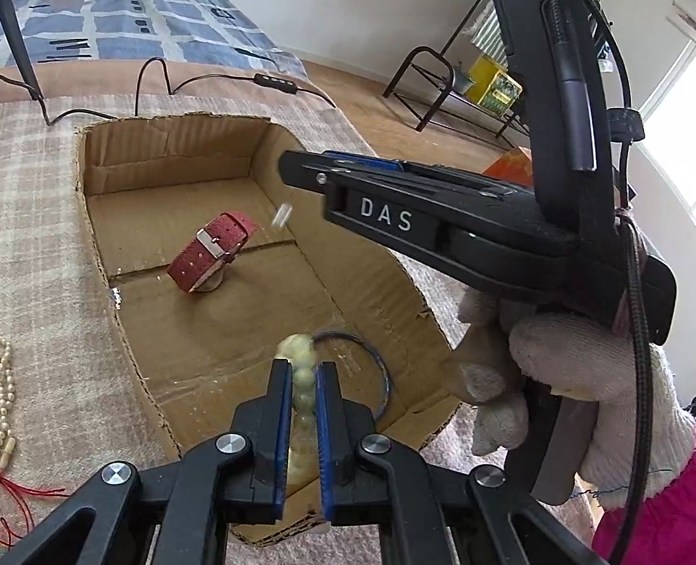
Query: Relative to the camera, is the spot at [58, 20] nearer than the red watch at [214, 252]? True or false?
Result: false
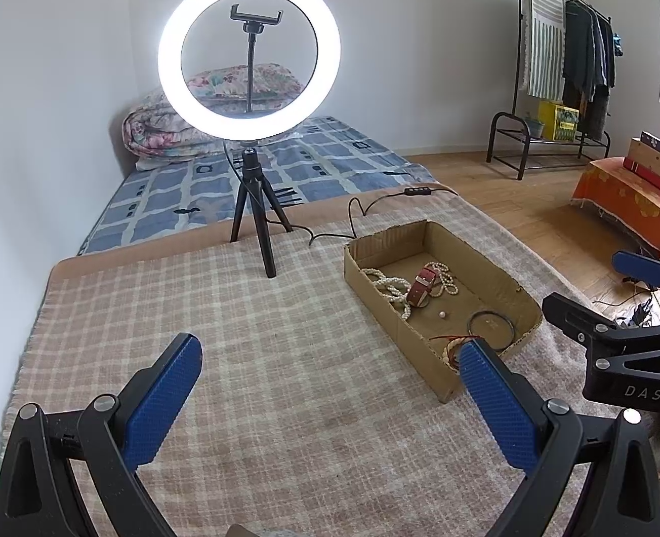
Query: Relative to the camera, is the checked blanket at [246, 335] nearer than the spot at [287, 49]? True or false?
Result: true
